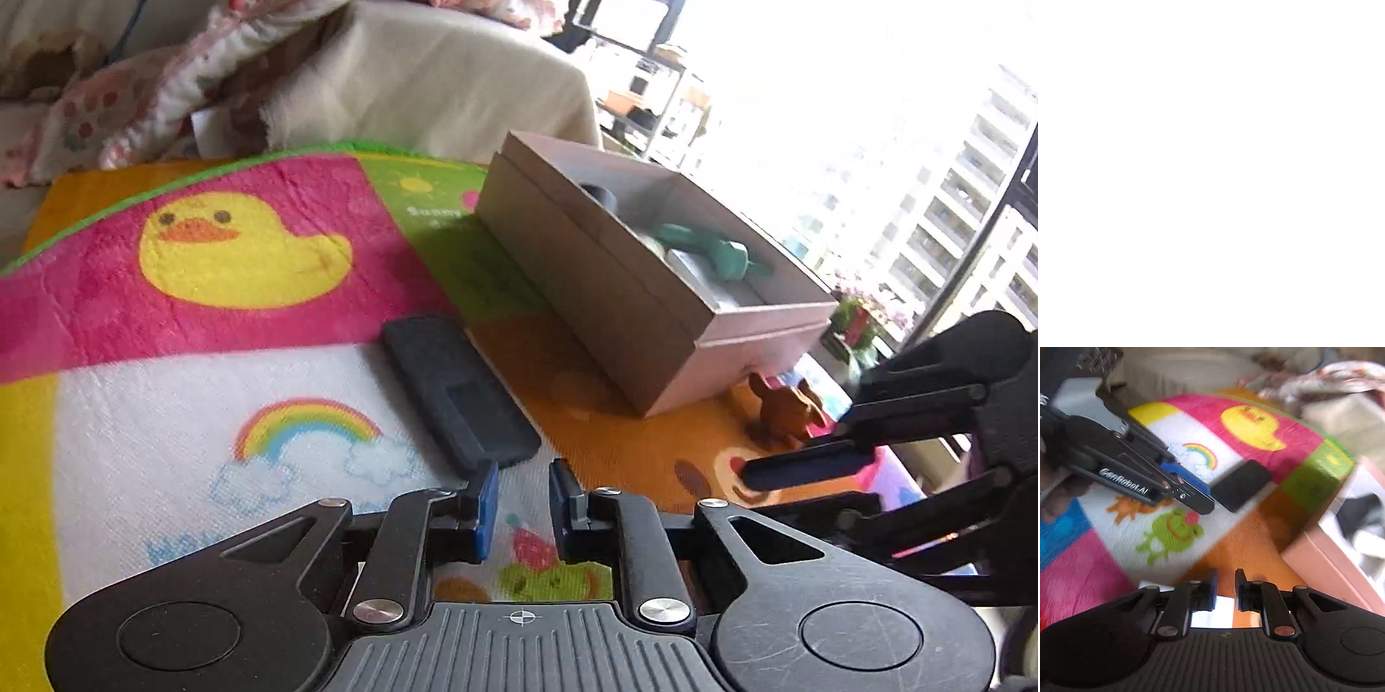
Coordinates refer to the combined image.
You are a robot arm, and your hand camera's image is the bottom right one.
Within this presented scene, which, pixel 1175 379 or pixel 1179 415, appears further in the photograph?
pixel 1175 379

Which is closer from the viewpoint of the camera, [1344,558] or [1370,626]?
[1370,626]

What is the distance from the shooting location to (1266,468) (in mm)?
259

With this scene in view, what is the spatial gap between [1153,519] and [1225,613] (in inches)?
4.52

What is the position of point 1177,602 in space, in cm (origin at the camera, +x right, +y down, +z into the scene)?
(-1.4, 3.2, 7.2)

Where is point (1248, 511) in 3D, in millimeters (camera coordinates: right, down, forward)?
(40, -9, 219)

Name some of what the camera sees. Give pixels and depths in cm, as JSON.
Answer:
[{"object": "green frog", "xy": [1170, 535], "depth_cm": 19.1}]

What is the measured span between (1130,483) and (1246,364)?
954 millimetres

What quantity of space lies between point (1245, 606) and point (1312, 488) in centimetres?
22.4

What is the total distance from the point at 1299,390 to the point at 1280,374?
27.6 cm

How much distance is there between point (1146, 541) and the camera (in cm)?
18.4

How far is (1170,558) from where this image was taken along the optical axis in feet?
0.59

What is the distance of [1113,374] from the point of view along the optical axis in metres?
0.81

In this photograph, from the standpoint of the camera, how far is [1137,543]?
0.595 feet

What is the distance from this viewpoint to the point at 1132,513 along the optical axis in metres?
0.19

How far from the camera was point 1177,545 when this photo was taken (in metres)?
0.19

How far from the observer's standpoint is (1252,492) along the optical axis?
0.764 ft

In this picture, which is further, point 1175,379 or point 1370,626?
point 1175,379
